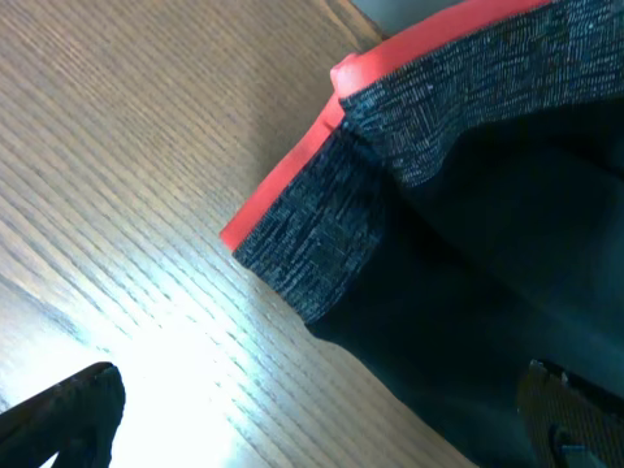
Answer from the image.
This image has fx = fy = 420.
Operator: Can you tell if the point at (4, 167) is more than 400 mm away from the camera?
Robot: No.
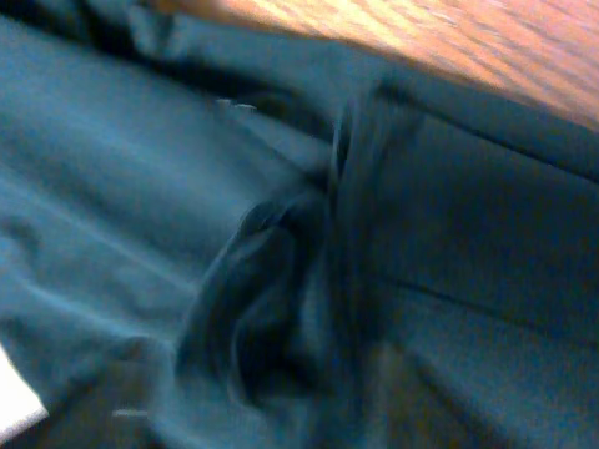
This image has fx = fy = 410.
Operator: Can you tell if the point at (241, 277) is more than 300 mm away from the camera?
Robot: No.
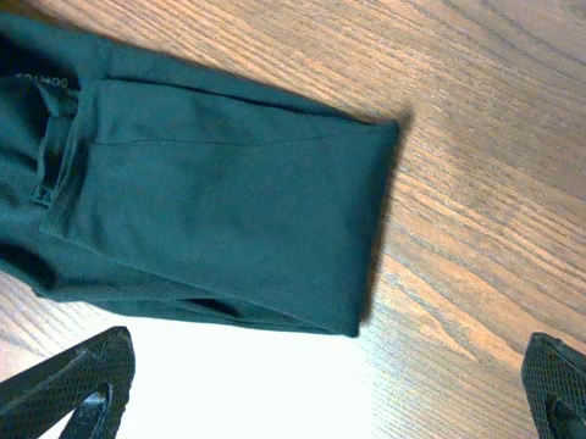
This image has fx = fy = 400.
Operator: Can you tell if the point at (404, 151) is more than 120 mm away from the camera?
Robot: Yes.
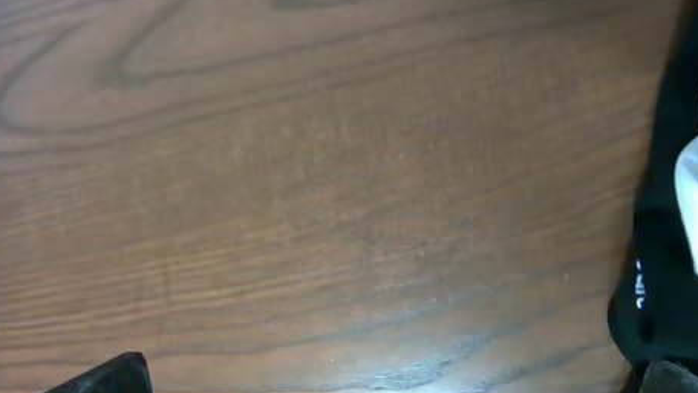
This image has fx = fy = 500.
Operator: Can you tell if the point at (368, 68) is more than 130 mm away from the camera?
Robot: Yes.
